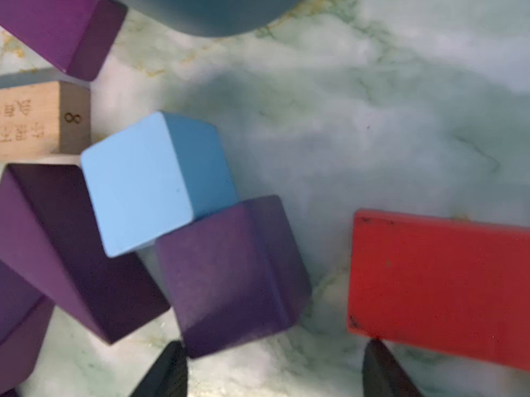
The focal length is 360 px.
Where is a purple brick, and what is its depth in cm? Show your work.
Location: (42, 235)
Edges: (6, 167), (119, 339)
Size in pixels = √((119 - 6)² + (339 - 167)²) = 206 px
Real size ≈ 6.1 cm
Depth = focal length · real size / size in pixels = 360 · 6.1 / 206 = 10.7 cm
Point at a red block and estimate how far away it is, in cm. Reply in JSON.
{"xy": [522, 298], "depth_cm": 8.5}
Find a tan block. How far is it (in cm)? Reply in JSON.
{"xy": [17, 124], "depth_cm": 13.4}
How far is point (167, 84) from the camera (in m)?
0.133
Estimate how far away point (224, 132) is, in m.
0.125
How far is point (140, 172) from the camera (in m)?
0.100
